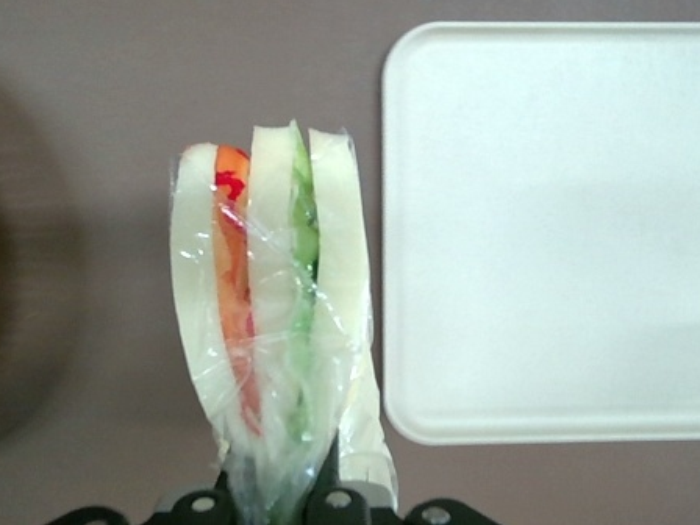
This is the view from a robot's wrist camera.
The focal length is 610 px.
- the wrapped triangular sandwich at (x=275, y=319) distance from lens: 0.143 m
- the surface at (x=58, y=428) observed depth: 0.414 m
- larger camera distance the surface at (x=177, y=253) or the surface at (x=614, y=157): the surface at (x=614, y=157)
